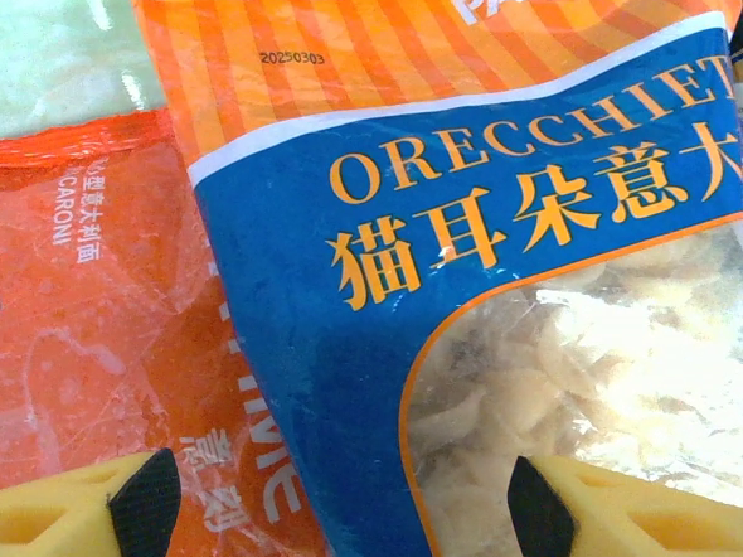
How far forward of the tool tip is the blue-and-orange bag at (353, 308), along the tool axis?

approximately 0.6 in

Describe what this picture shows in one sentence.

Two yellow-and-black gripper fingers are in front of a blue and orange bag of orecchiette pasta, which lies beside a red bag labelled in Chinese and English.

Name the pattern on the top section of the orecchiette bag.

Orange stripes in two shades

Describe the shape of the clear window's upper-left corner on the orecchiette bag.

Rounded, a smooth curve

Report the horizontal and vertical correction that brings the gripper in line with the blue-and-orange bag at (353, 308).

0.0 in to the right / 0.9 in up

